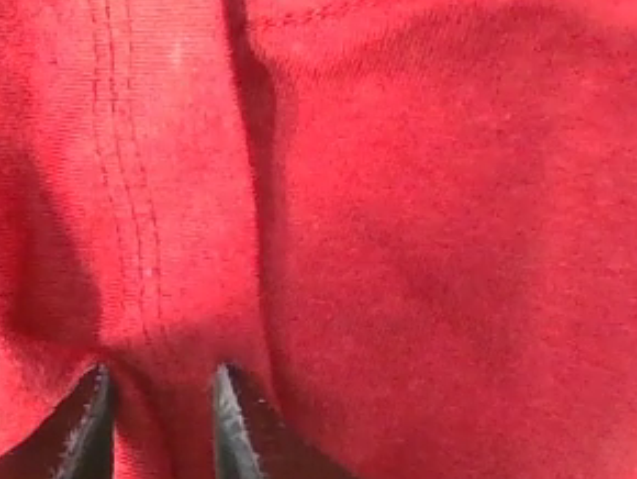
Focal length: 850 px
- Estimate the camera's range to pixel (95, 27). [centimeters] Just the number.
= 12.6
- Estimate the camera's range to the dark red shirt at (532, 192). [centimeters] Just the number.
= 13.5
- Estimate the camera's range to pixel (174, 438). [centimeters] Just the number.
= 14.0
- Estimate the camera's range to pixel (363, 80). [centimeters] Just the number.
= 13.1
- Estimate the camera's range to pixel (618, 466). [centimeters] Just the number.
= 14.0
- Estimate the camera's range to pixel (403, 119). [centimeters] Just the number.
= 13.3
